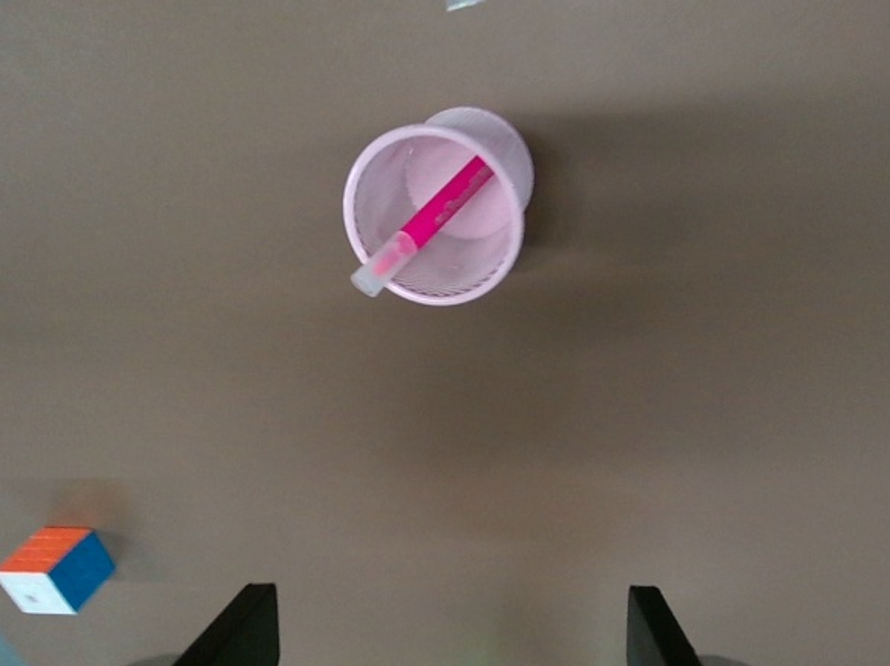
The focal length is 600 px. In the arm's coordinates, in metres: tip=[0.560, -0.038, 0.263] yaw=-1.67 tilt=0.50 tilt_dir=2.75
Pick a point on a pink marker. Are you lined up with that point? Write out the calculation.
Pink marker: at (388, 261)
Where the gripper would land: (538, 250)
Gap right in the image ≈ -0.071 m
Gap up in the image ≈ 0.026 m
Image right, in the arm's axes = (cos(yaw), sin(yaw)) = (cos(-1.67), sin(-1.67)) = (-0.099, -0.995)
Image up, in the arm's axes = (-sin(yaw), cos(yaw)) = (0.995, -0.099)
Move = gap right · image right + gap up · image up = -0.071 · (-0.099, -0.995) + 0.026 · (0.995, -0.099) = (0.033, 0.068) m
Goal = tip + move = (0.560, -0.038) + (0.033, 0.068) = (0.593, 0.030) m
Length of the move = √(0.033² + 0.068²) = 0.076 m
Lined up (within 0.02 m)? 0.076 ≥ 0.02, so no
